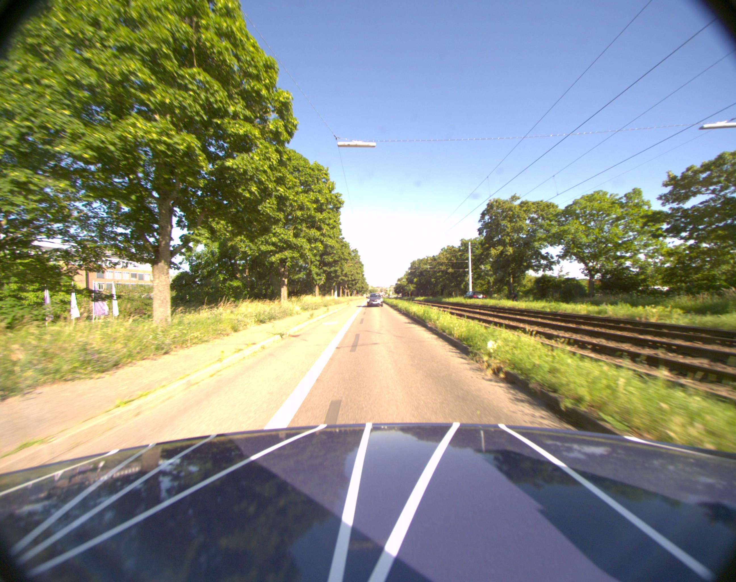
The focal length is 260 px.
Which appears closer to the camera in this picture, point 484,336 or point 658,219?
point 484,336

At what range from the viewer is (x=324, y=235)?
61.7ft

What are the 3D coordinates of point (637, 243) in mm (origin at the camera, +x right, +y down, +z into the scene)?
(29008, -5396, 27921)

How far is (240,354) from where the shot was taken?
22.4 feet

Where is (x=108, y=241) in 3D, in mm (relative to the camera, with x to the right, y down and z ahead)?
(-11814, -2343, 11712)

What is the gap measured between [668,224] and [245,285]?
35.2 metres

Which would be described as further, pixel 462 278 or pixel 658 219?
pixel 462 278

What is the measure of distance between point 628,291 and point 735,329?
24.4m

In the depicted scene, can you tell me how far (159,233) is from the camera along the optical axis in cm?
746

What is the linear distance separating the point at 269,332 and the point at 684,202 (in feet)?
98.4

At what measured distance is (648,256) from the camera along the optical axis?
27947 millimetres

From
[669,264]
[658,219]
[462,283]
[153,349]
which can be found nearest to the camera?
[153,349]

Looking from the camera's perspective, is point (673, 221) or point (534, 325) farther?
point (673, 221)

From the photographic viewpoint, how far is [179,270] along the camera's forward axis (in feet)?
38.6

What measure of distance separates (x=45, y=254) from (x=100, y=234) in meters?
2.17

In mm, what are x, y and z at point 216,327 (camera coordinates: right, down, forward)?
(-5382, 1183, 9072)

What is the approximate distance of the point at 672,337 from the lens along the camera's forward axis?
7599mm

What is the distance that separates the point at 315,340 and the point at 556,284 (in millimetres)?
36978

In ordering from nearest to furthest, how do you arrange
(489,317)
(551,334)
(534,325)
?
(551,334)
(534,325)
(489,317)

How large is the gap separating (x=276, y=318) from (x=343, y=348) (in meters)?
5.86

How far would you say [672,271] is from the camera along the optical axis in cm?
2209

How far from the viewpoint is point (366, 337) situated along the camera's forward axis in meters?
9.47

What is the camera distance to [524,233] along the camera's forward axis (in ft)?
95.7
